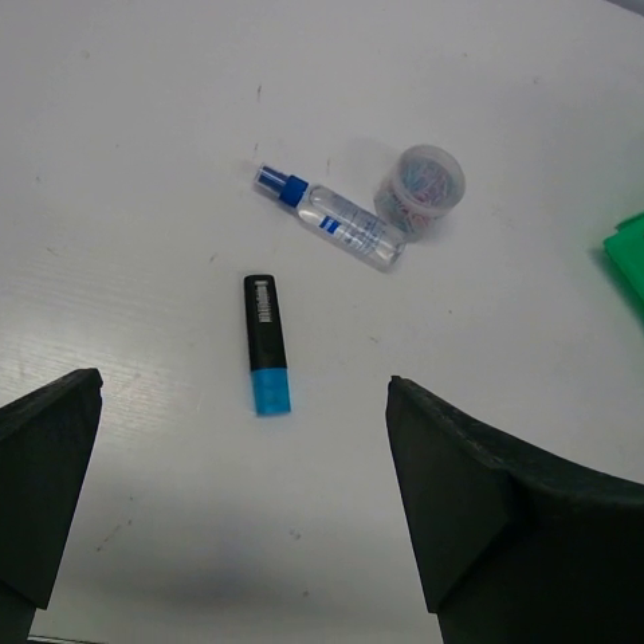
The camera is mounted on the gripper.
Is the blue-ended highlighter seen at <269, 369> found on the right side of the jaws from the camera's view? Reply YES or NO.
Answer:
YES
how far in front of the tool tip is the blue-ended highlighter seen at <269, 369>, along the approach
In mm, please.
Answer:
135
